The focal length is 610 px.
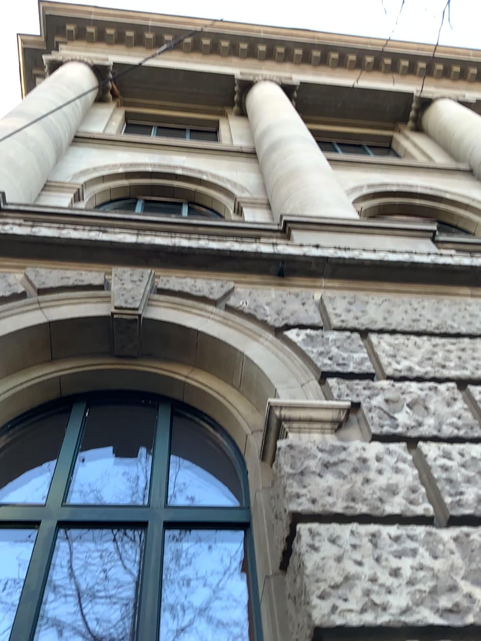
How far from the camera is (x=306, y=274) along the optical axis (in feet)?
15.0

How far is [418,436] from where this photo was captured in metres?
3.10

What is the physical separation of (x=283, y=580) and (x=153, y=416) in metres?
1.80

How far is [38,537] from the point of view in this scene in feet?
10.0

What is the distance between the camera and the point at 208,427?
4.01 metres

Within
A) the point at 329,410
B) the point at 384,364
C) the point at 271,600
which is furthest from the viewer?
the point at 384,364

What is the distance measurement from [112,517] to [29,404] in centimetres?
98

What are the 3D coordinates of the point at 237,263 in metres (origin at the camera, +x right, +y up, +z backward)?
(-0.03, 0.42, -4.53)

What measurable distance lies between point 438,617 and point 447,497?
647 millimetres

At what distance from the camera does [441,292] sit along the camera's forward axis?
450 cm

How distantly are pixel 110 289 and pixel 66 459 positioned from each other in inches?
46.2

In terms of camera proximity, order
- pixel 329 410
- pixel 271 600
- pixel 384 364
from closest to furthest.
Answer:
pixel 271 600 < pixel 329 410 < pixel 384 364

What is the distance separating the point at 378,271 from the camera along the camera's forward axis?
15.2ft

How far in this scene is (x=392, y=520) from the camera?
2.59 m

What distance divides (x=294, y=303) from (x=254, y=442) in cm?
111

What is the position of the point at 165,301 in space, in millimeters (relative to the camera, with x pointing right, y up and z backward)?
(-509, 132, -4146)

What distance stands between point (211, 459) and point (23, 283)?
1753mm

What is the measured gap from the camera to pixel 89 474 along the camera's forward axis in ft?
15.2

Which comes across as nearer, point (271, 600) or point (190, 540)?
point (271, 600)

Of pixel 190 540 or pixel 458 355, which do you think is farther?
pixel 458 355

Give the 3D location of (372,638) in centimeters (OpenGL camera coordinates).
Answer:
(46, -112, -214)

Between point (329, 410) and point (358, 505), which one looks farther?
point (329, 410)

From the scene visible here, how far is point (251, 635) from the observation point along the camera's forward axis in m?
2.79
